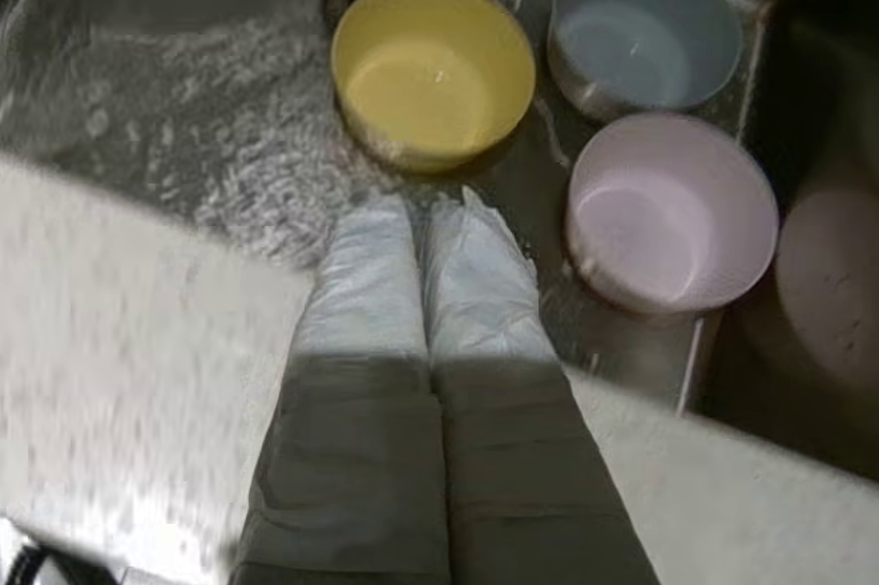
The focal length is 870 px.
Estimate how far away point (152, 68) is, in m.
0.509
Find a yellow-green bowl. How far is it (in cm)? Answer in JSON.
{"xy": [434, 71], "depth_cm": 49.4}
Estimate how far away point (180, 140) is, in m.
0.492
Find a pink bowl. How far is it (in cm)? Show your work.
Pixel: (672, 212)
Opposite edges: (565, 213), (778, 213)
Size in the image = 778 - 565 = 213 px
Real size: about 10.4 cm
Depth = focal length * real size / size in the image = 870 * 10.4 / 213 = 42.5 cm
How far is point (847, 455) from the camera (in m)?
0.325
